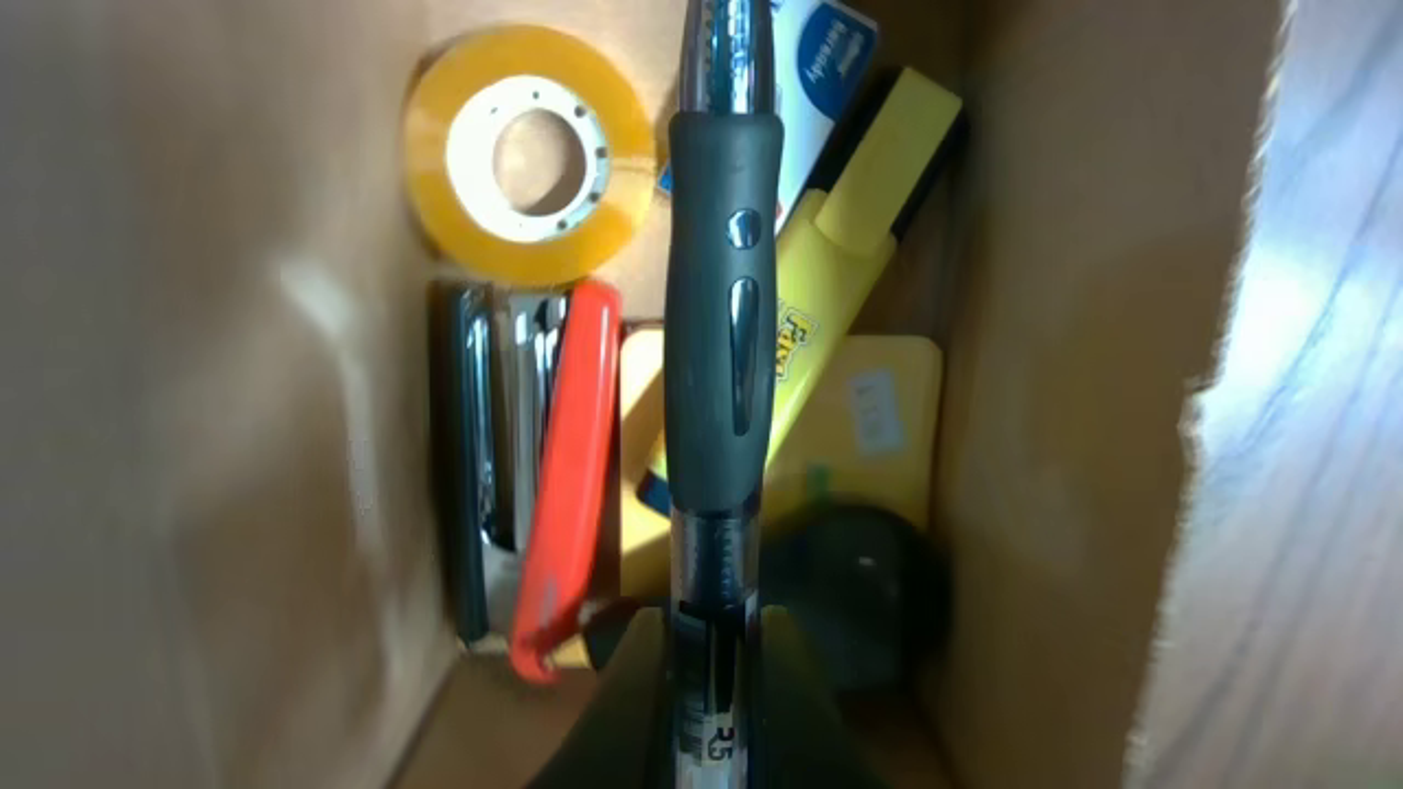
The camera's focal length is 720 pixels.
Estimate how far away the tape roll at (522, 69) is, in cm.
16.0
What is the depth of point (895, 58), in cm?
16.8
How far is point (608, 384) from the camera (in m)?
0.17
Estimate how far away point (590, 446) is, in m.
0.17
